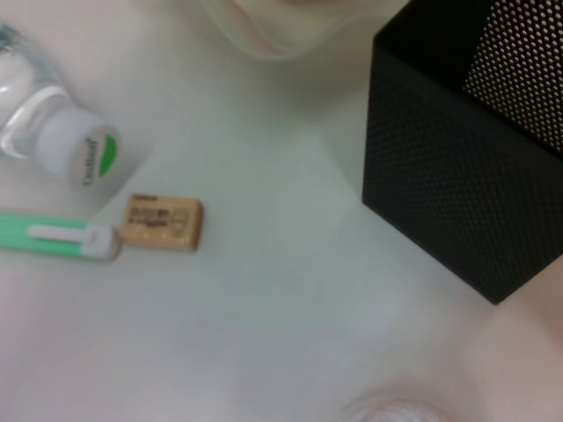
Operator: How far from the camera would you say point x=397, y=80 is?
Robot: about 14.3 cm
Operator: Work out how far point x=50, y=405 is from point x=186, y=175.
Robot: about 11.3 cm
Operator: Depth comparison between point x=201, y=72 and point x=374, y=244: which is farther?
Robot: point x=201, y=72
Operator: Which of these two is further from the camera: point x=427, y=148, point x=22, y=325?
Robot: point x=22, y=325
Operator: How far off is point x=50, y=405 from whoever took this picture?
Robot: about 22.0 cm
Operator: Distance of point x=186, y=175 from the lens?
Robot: about 25.2 cm
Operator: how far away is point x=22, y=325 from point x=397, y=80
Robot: about 19.0 cm
